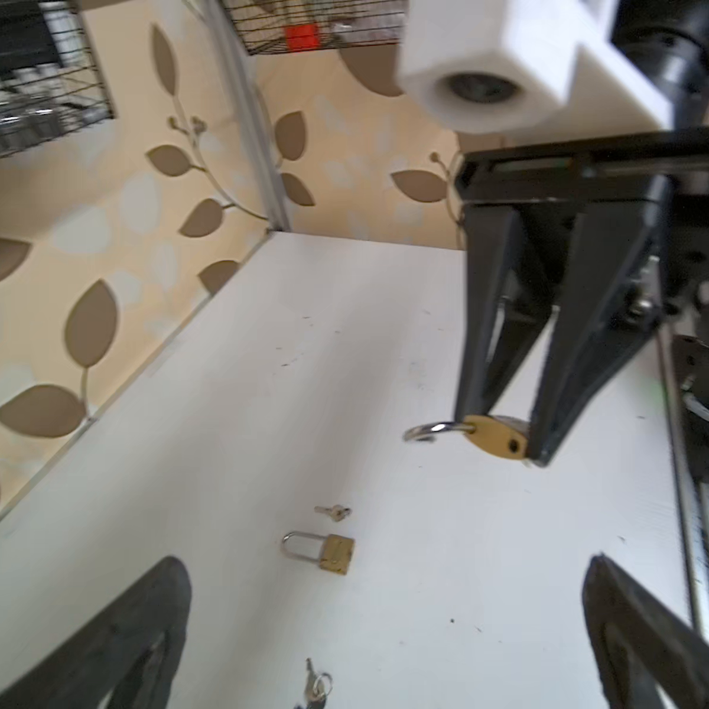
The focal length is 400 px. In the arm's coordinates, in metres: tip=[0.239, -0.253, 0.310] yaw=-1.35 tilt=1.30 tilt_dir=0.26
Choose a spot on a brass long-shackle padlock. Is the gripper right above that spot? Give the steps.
Brass long-shackle padlock: at (497, 434)
Going straight down, the gripper lands: below the image
Error right in the image ~ 0.038 m
Error up in the image ~ 0.049 m
Image right, in the arm's axes = (cos(yaw), sin(yaw)) = (cos(-1.35), sin(-1.35)) = (0.219, -0.976)
Image up, in the arm's axes = (-sin(yaw), cos(yaw)) = (0.976, 0.219)
Move = error right * image right + error up * image up = 0.038 * (0.219, -0.976) + 0.049 * (0.976, 0.219) = (0.056, -0.026) m
Goal = tip + move = (0.239, -0.253) + (0.056, -0.026) = (0.295, -0.279) m
Distance to move = sqrt(0.056**2 + (-0.026)**2) = 0.062 m
Lined up (within 0.02 m)? 0.062 >= 0.02, so no
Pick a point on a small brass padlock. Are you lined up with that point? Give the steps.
Small brass padlock: at (336, 552)
Going straight down, the gripper lands: below the image
Error right in the image ~ -0.086 m
Error up in the image ~ 0.127 m
Image right, in the arm's axes = (cos(yaw), sin(yaw)) = (cos(-1.35), sin(-1.35)) = (0.219, -0.976)
Image up, in the arm's axes = (-sin(yaw), cos(yaw)) = (0.976, 0.219)
Move = error right * image right + error up * image up = -0.086 * (0.219, -0.976) + 0.127 * (0.976, 0.219) = (0.105, 0.112) m
Goal = tip + move = (0.239, -0.253) + (0.105, 0.112) = (0.344, -0.141) m
Distance to move = sqrt(0.105**2 + 0.112**2) = 0.154 m
Lined up (within 0.02 m)? 0.154 >= 0.02, so no
